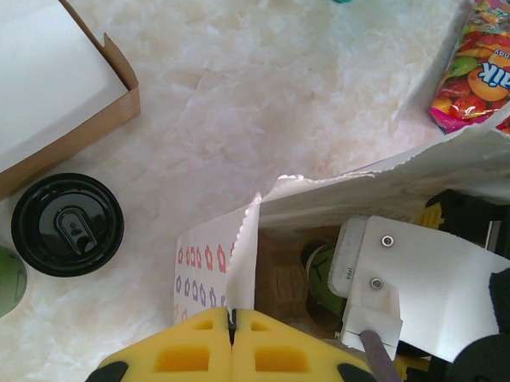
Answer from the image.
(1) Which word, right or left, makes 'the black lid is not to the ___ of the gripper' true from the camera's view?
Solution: right
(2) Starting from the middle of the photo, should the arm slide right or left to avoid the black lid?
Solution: right
